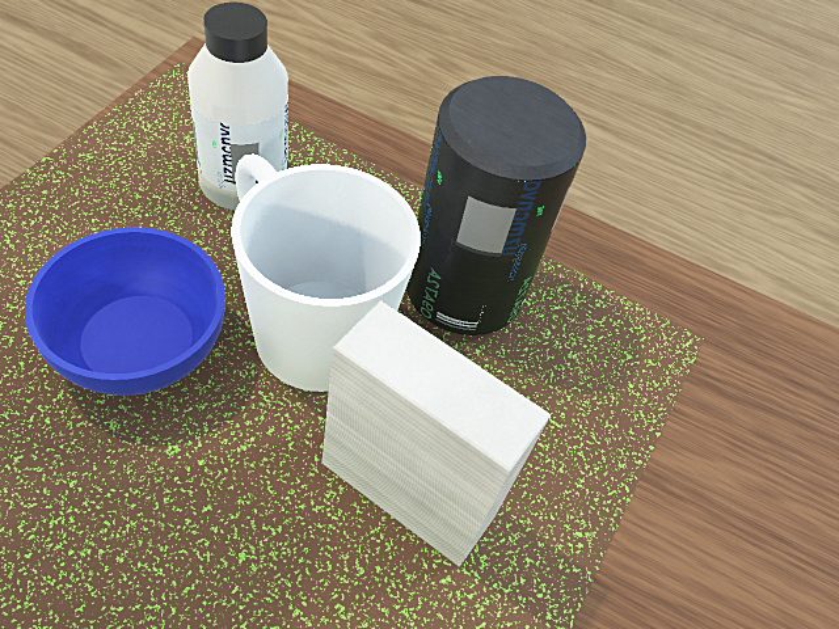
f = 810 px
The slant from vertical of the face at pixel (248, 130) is 0°.
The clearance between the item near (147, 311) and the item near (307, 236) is 0.9 centimetres.
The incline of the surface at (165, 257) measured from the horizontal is 74°.
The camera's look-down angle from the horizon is 53°.
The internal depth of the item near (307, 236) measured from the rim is 7.4 centimetres.
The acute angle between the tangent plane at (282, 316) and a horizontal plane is 84°.
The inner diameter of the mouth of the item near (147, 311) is 8.0 centimetres.
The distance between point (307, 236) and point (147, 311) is 8.8 centimetres.
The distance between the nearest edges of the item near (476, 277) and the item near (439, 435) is 6.8 centimetres.
